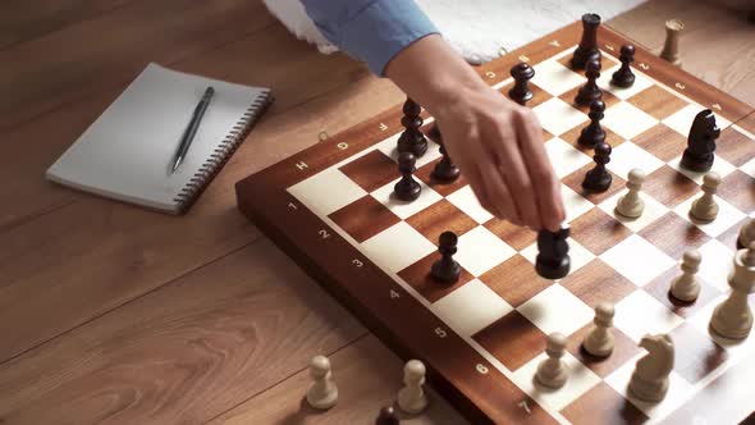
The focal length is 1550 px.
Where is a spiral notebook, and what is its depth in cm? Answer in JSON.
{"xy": [156, 138], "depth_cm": 144.9}
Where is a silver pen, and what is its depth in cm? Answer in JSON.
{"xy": [191, 128], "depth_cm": 144.8}
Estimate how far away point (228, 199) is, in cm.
140.1
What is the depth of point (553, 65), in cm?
151.1
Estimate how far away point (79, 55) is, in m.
1.604
